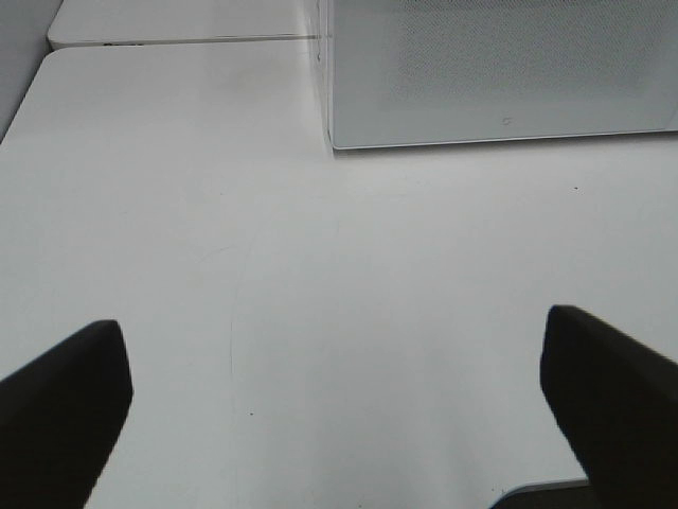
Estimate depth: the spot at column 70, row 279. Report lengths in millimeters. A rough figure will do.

Roughly 440 millimetres.

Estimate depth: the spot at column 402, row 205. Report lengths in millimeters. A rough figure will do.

Roughly 497 millimetres.

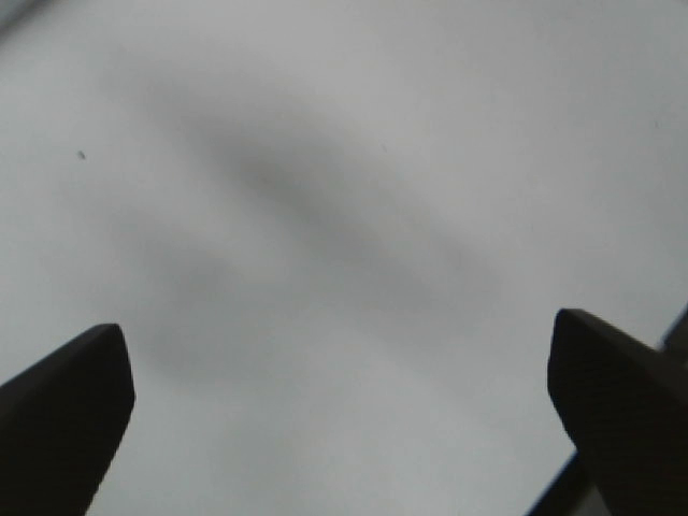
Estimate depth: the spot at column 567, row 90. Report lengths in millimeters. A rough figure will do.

Roughly 288 millimetres.

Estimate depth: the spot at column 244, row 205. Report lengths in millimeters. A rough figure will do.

Roughly 236 millimetres.

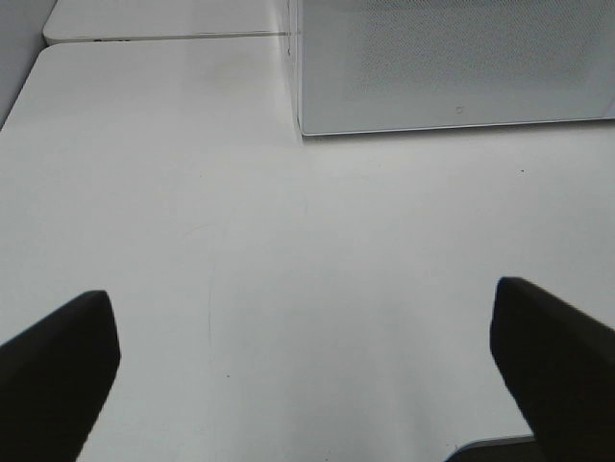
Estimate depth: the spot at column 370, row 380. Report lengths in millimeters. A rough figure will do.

Roughly 364 millimetres.

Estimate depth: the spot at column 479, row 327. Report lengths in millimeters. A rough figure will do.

Roughly 393 millimetres.

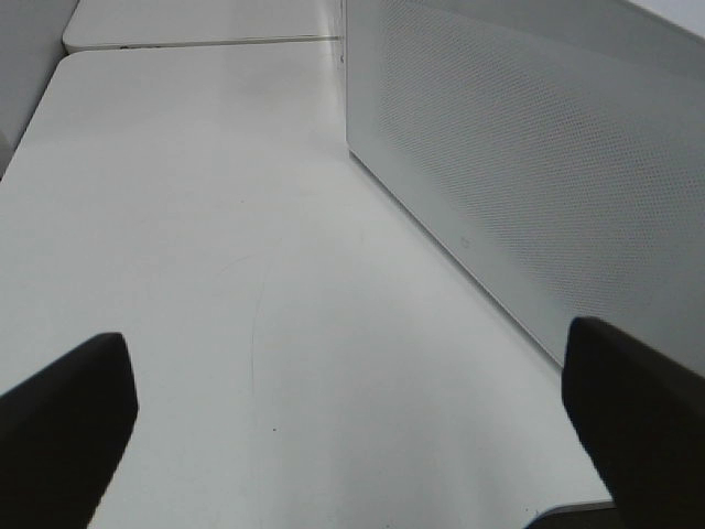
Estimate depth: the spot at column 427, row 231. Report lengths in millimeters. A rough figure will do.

Roughly 481 millimetres.

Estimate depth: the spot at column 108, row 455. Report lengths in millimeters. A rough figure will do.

Roughly 109 millimetres.

